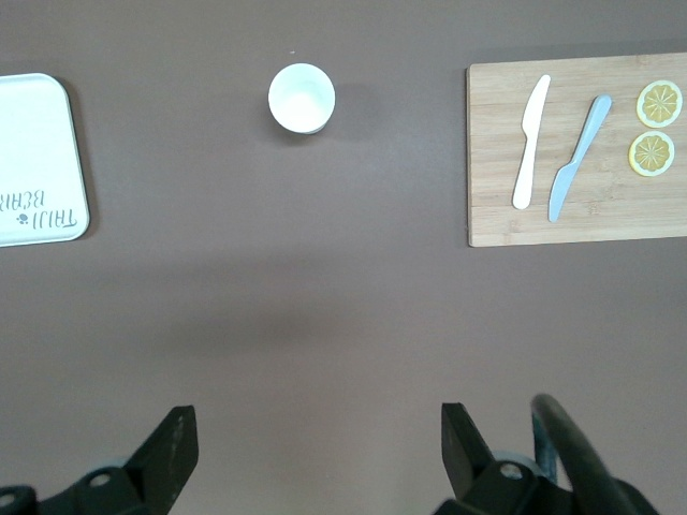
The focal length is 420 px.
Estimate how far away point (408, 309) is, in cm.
59.2
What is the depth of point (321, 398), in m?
0.610
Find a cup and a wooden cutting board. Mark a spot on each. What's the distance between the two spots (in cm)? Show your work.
Cup: at (302, 97), depth ≈ 48.2 cm
Wooden cutting board: at (614, 203), depth ≈ 56.4 cm
Difference in the image plane ≈ 43.4 cm
Depth difference = 56.4 - 48.2 = 8.2 cm
Straight-line distance = √(difference in the image plane² + depth difference²) = √(43.4² + 8.2²) = 44.2 cm
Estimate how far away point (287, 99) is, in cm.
48.0
